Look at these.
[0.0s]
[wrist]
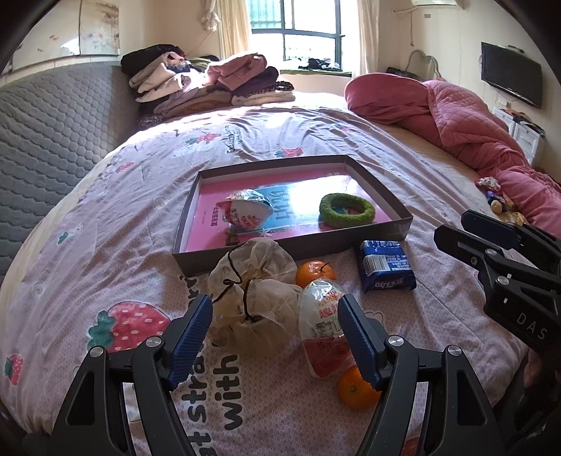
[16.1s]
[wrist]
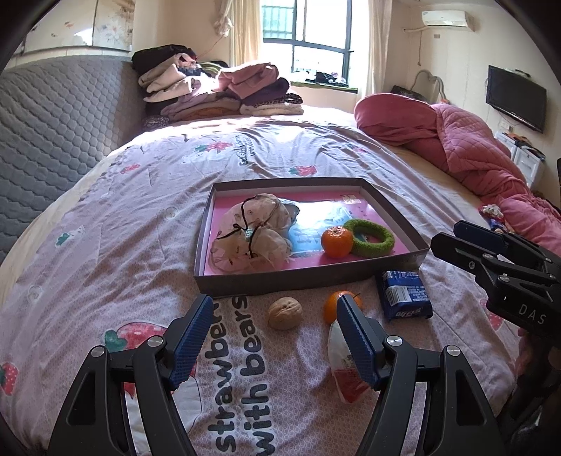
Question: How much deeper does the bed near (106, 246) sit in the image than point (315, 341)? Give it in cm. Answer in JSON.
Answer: {"answer_cm": 8}

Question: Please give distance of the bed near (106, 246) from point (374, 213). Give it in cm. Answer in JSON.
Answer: {"answer_cm": 46}

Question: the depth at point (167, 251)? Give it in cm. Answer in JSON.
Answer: {"answer_cm": 28}

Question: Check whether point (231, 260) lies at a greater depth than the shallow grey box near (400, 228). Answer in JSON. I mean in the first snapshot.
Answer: {"answer": false}

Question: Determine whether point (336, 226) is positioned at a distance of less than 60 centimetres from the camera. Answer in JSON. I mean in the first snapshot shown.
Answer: {"answer": true}

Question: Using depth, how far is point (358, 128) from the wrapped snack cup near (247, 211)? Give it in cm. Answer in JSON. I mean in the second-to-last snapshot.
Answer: {"answer_cm": 60}

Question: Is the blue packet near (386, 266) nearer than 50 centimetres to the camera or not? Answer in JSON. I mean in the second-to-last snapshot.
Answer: {"answer": true}

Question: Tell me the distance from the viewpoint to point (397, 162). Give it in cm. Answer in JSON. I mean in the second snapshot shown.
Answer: {"answer_cm": 55}

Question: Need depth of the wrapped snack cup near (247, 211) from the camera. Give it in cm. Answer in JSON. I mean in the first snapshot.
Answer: {"answer_cm": 25}

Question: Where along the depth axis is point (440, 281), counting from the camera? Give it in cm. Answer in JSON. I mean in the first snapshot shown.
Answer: {"answer_cm": 20}

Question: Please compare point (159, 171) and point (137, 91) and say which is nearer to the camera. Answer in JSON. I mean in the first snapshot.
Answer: {"answer": "point (159, 171)"}

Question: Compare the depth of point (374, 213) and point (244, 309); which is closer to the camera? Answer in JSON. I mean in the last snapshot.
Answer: {"answer": "point (244, 309)"}

